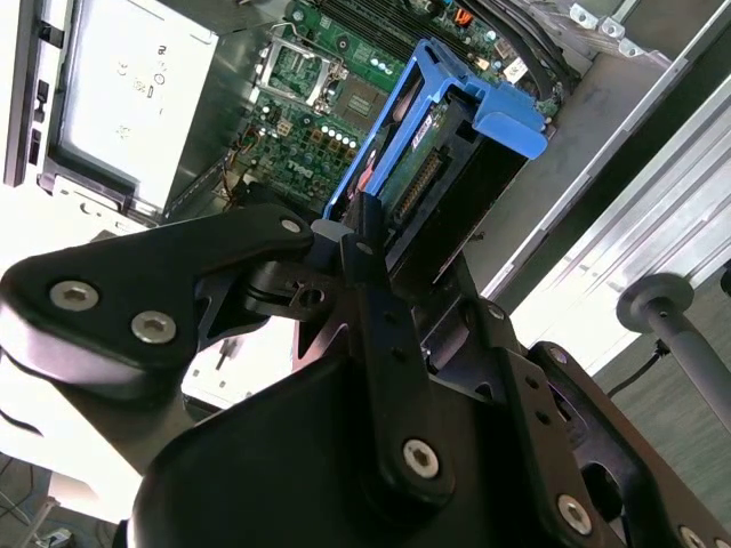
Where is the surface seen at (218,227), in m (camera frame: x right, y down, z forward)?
(-0.031, -0.009, 0.097)

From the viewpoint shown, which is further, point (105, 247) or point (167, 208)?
point (167, 208)

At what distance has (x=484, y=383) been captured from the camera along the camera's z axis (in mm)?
101

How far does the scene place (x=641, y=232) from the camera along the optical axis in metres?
0.479

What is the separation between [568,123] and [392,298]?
0.348 metres

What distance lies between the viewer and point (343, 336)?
0.092m

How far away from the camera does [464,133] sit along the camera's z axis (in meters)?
0.128

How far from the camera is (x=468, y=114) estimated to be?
0.128 meters

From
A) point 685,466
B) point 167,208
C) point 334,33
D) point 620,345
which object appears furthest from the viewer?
point 685,466

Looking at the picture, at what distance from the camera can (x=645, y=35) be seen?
33.2cm

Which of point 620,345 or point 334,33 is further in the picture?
point 620,345

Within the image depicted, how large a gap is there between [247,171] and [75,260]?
39.8cm

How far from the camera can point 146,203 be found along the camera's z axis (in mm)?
324

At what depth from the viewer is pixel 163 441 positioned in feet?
0.217

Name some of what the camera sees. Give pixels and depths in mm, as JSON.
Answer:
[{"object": "disk", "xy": [440, 172], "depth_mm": 131}]

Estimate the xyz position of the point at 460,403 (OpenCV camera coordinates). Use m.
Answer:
(0.019, 0.026, 0.088)

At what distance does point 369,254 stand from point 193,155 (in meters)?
0.266

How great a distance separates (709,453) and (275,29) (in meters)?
2.408
